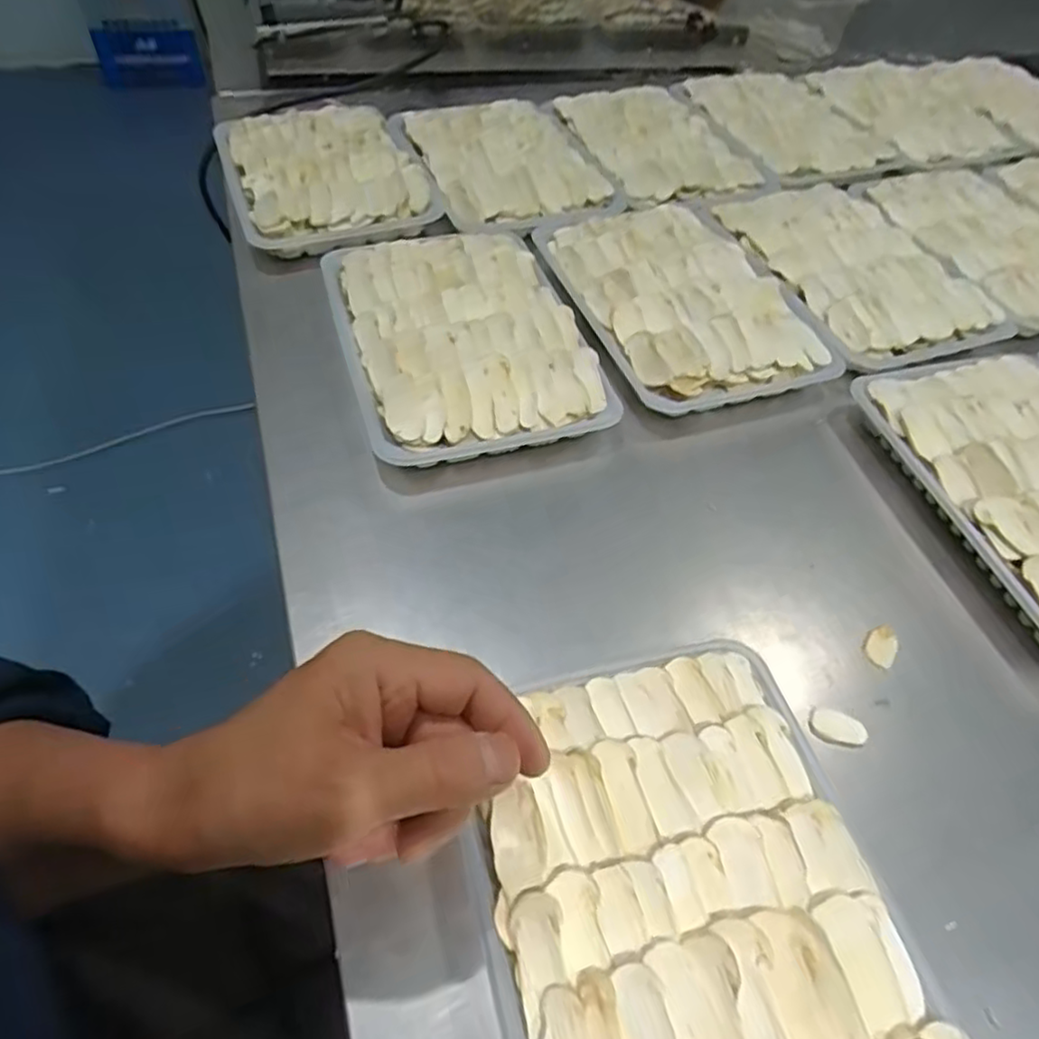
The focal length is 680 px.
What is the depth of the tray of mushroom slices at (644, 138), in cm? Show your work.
Endpoints: (552, 102), (763, 184)
Real size ≈ 23.1 cm
Size in pixels = √((763 − 552)² + (184 − 102)²) = 226 px
Depth = focal length × real size / size in pixels = 680 × 23.1 / 226 = 69.5 cm
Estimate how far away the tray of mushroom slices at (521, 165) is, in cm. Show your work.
Endpoints: (402, 115), (615, 196)
Real size ≈ 22.0 cm
Size in pixels = √((615 − 402)² + (196 − 115)²) = 228 px
Depth = focal length × real size / size in pixels = 680 × 22.0 / 228 = 65.6 cm
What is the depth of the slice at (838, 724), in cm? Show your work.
Endpoints: (808, 719), (868, 737)
Real size ≈ 3.1 cm
Size in pixels = √((868 − 808)² + (737 − 719)²) = 63 px
Depth = focal length × real size / size in pixels = 680 × 3.1 / 63 = 33.5 cm
